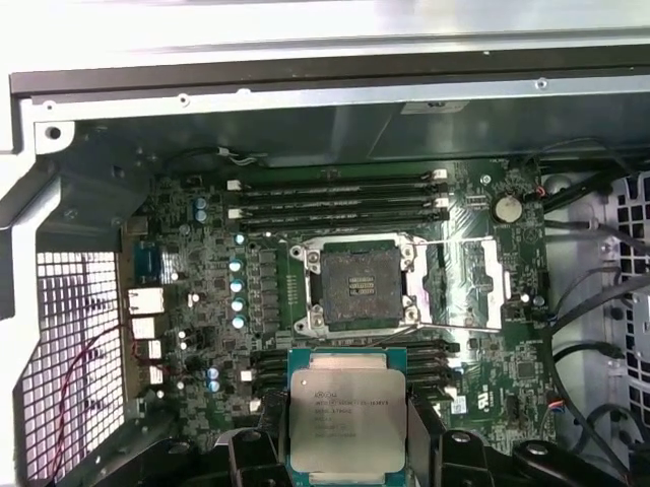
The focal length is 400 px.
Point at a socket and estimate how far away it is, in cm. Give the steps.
Position in the image: (354, 288)
Opposite edges: (305, 288), (422, 282)
Size in the image = √((422 - 305)² + (288 - 282)²) = 117 px
Physical size ≈ 8.6 cm
Depth = focal length × physical size / size in the image = 400 × 8.6 / 117 = 29.4 cm
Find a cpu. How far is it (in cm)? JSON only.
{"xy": [348, 417], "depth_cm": 14.7}
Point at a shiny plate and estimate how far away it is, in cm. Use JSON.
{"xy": [462, 284], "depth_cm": 30.3}
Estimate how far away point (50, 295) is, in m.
0.180
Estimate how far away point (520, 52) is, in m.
0.153
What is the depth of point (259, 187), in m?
0.298
